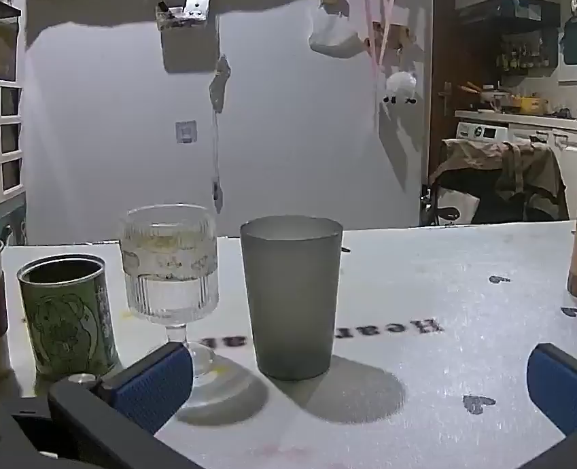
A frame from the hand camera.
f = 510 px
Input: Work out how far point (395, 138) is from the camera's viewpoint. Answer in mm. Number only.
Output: 1361
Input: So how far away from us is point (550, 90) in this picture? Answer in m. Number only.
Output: 2.853
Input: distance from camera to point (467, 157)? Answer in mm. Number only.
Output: 1357
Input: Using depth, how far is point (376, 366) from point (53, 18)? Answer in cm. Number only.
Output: 123.7
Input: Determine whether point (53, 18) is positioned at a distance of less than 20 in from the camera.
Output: No
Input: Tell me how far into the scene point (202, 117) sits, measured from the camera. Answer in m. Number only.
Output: 1.287
